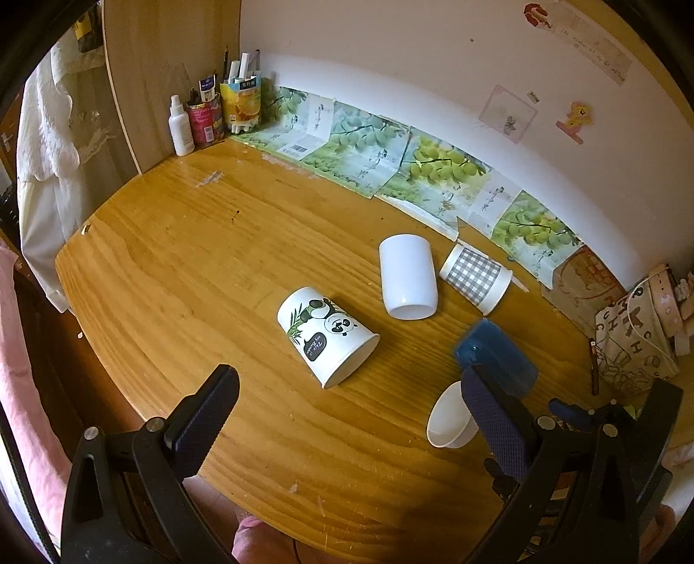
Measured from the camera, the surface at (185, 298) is 11 inches away.
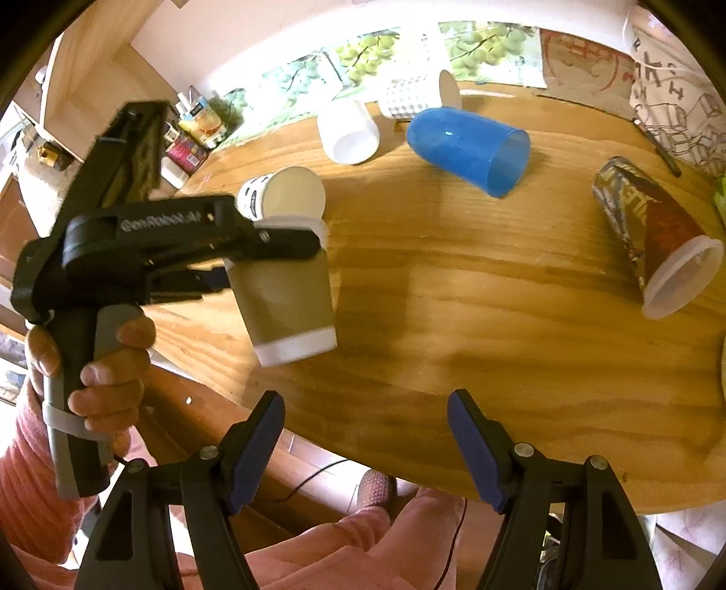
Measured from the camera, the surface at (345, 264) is 9 inches away.
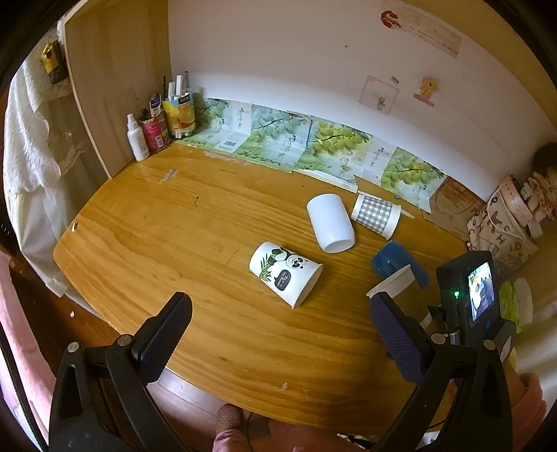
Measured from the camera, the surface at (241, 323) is 11 inches away.
